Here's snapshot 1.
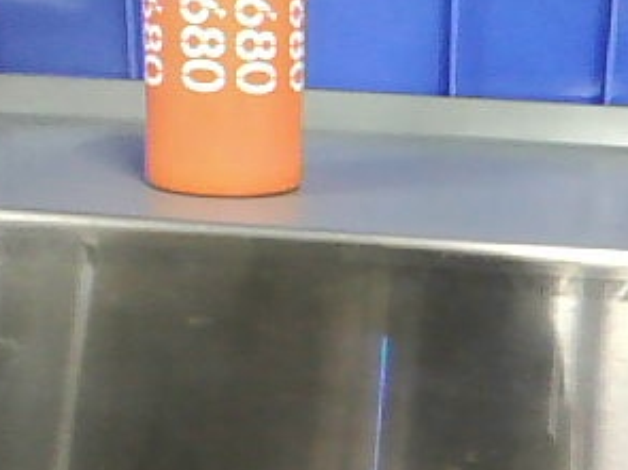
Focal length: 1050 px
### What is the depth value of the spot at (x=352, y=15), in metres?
roughly 0.454 meters

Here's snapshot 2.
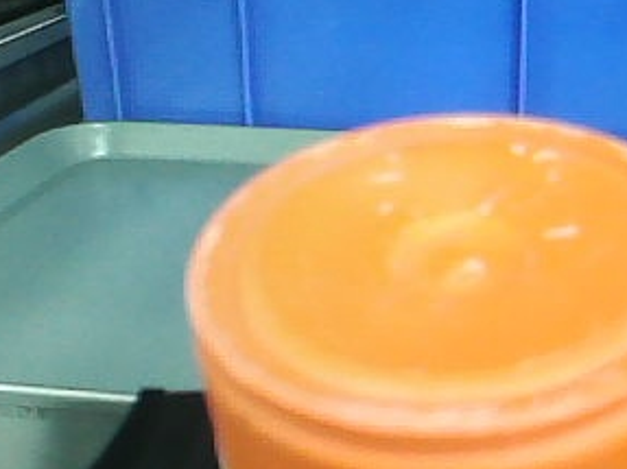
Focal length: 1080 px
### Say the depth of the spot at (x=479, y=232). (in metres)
roughly 0.089 meters

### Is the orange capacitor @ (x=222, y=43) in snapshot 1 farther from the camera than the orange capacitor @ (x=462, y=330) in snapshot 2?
yes

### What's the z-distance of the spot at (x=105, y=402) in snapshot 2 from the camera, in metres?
roughly 0.311 meters

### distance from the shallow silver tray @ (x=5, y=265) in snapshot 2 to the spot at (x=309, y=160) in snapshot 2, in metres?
roughly 0.367 meters

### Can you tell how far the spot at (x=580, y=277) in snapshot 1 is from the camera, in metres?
roughly 0.190 meters

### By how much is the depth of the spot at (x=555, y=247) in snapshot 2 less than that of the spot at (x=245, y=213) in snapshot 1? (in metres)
0.215 meters

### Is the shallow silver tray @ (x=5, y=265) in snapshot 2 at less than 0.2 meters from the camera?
no

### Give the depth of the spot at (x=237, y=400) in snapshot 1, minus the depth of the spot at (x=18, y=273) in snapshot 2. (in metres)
-0.235 meters

